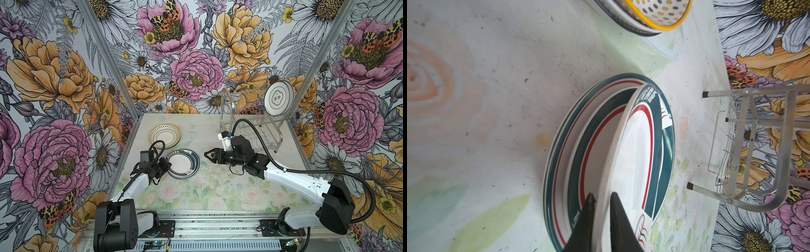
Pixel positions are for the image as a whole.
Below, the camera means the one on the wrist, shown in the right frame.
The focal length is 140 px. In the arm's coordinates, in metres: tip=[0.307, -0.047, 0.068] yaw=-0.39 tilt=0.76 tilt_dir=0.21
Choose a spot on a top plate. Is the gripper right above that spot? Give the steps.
Top plate: at (635, 153)
Going straight down, the gripper lands at: (581, 186)
Gap right in the image ≈ 0.083 m
Gap up in the image ≈ 0.009 m
Image right, in the arm's axes = (cos(yaw), sin(yaw)) = (cos(-0.39), sin(-0.39)) = (0.925, -0.380)
Image up, in the arm's axes = (-sin(yaw), cos(yaw)) = (0.380, 0.925)
Move = gap right × image right + gap up × image up = 0.083 × (0.925, -0.380) + 0.009 × (0.380, 0.925) = (0.080, -0.023) m
New position = tip + move = (0.307, -0.047) + (0.080, -0.023) = (0.387, -0.070) m
Length of the move = √(0.080² + (-0.023)²) = 0.083 m
Lined up (within 0.02 m)? 0.083 ≥ 0.02, so no
